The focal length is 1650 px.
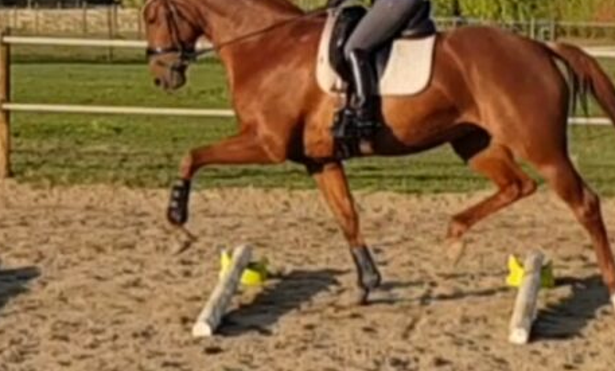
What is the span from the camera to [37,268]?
1027cm

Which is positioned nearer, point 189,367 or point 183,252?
point 189,367

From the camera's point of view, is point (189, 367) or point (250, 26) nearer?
point (189, 367)

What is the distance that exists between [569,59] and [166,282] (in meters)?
2.72

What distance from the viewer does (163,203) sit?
1359 centimetres

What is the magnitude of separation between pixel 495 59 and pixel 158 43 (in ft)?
6.45

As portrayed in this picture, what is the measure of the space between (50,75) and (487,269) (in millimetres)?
23146

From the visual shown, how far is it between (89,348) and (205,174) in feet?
27.0

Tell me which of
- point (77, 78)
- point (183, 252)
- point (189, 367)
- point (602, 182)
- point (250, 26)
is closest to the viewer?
point (189, 367)

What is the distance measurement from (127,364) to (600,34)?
41.4 m

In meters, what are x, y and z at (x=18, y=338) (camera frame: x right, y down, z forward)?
(-1.41, 0.74, 8.14)

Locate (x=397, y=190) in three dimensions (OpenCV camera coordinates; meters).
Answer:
(0.81, 0.04, 14.71)

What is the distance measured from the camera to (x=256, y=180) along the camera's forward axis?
613 inches

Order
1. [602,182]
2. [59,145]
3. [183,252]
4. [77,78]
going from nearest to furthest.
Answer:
[183,252] < [602,182] < [59,145] < [77,78]

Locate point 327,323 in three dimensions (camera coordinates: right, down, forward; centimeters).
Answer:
(11, 71, 856)

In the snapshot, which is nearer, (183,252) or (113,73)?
(183,252)

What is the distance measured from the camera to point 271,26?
903 cm

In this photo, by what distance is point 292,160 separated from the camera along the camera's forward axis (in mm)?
9144

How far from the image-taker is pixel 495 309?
895 cm

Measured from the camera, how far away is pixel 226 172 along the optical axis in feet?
53.5

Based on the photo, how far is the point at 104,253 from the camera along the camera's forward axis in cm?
1089

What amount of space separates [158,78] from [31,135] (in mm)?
10983

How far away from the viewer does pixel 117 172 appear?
15.7 meters
